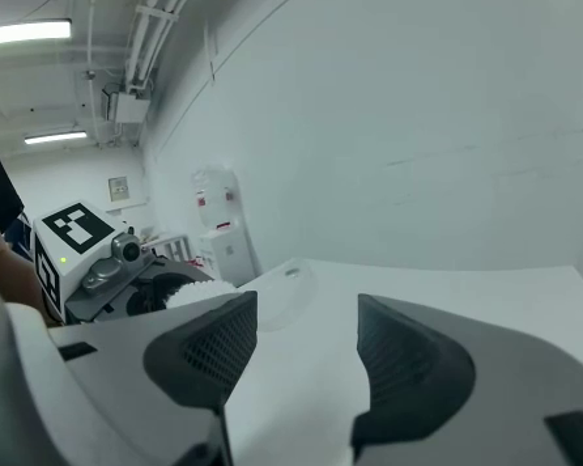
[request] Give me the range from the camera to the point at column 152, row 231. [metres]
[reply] Approximately 3.78 metres.
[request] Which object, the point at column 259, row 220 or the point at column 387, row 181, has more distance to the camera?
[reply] The point at column 259, row 220.
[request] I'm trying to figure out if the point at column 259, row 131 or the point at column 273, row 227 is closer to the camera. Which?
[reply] The point at column 259, row 131.
